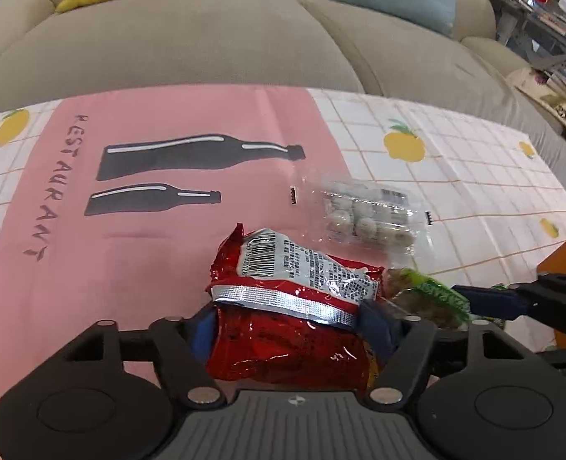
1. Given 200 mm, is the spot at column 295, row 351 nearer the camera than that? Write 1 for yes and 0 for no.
1
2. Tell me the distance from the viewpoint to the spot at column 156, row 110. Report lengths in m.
0.272 m
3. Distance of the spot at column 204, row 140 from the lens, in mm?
255 mm
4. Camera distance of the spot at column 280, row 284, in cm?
13.8 cm
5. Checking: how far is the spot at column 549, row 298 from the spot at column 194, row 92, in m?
0.359 m
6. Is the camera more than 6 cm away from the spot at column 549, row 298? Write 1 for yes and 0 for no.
1
